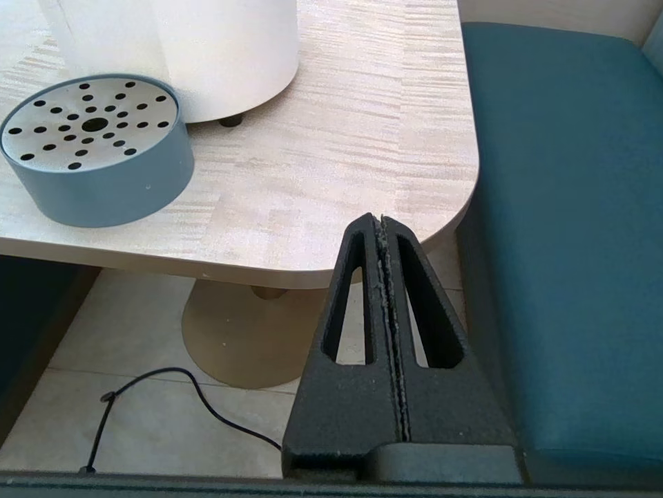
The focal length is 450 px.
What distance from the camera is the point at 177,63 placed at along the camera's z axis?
0.336 m

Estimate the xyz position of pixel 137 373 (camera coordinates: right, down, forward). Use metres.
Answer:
(-0.446, 0.286, 1.020)

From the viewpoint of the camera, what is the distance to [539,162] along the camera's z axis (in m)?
0.861

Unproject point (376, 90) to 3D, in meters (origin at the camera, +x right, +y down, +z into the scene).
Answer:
(0.044, -0.156, 0.439)

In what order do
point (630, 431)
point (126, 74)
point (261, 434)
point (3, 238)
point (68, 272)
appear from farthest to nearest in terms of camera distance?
point (68, 272)
point (261, 434)
point (630, 431)
point (126, 74)
point (3, 238)

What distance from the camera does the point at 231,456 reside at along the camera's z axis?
90.9cm

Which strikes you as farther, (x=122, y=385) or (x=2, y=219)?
(x=122, y=385)

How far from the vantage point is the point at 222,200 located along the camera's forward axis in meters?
0.335

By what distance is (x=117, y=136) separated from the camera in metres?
0.307

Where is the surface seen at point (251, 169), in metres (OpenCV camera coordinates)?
(-0.065, -0.064, 0.358)

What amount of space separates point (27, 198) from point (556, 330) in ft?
2.090

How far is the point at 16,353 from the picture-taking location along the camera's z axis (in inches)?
35.64

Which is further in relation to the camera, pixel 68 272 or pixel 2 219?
pixel 68 272

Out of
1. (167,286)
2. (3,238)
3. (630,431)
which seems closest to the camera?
(3,238)

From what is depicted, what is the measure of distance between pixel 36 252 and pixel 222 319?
804 mm

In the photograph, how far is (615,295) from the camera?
2.171ft

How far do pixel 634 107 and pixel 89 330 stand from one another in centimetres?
138.5

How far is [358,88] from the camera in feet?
1.452

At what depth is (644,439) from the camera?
539mm

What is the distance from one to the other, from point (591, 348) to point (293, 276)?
0.507 meters

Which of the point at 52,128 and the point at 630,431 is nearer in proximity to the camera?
the point at 52,128

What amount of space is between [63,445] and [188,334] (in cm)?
33.1

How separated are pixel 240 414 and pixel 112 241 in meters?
0.755
